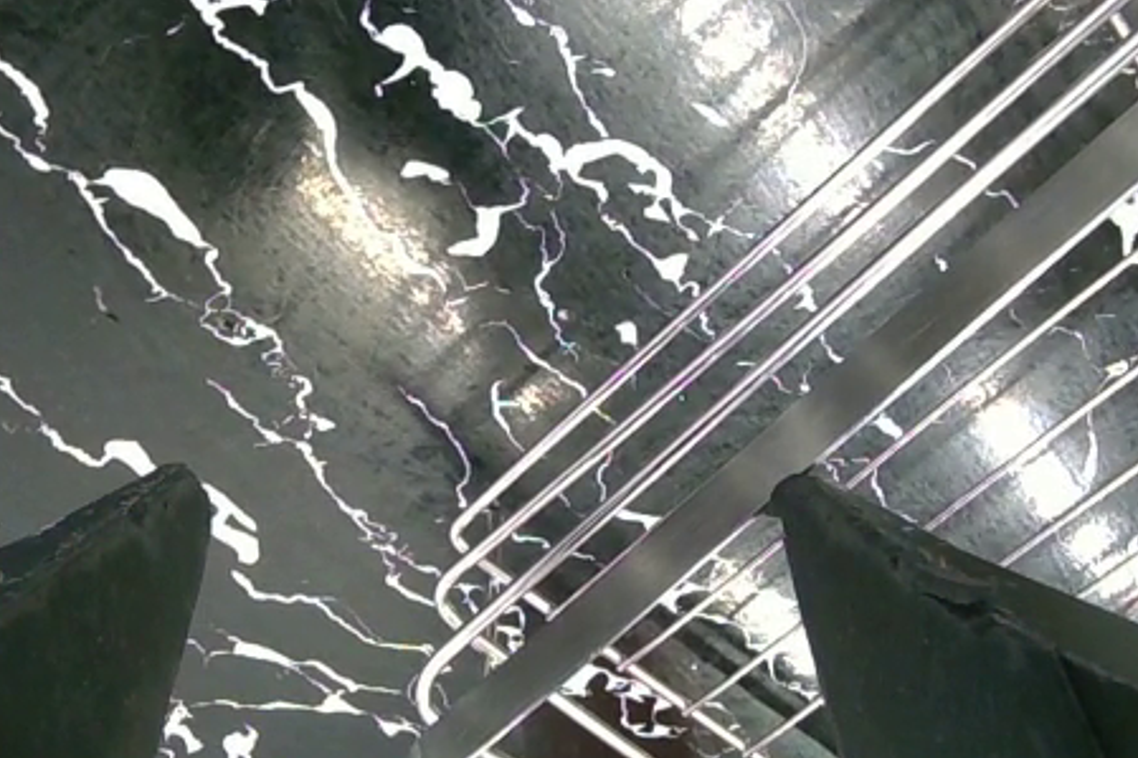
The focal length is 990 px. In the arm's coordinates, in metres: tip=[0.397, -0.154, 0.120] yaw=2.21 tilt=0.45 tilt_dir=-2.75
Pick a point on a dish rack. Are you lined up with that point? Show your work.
Dish rack: at (1058, 313)
Spot straight below the gripper: (454, 257)
Offset right in the image: about 0.167 m
Offset up in the image: about -0.020 m
Image right, in the arm's axes = (cos(yaw), sin(yaw)) = (cos(2.21), sin(2.21)) = (-0.597, 0.803)
Image up, in the arm's axes = (-sin(yaw), cos(yaw)) = (-0.803, -0.597)
Move = offset right * image right + offset up * image up = 0.167 * (-0.597, 0.803) + (-0.020) * (-0.803, -0.597) = (-0.084, 0.146) m
Target = tip + move = (0.397, -0.154) + (-0.084, 0.146) = (0.313, -0.008) m
Length of the move = sqrt((-0.084)^2 + 0.146^2) = 0.168 m
Lined up (within 0.02 m)? 0.168 >= 0.02, so no
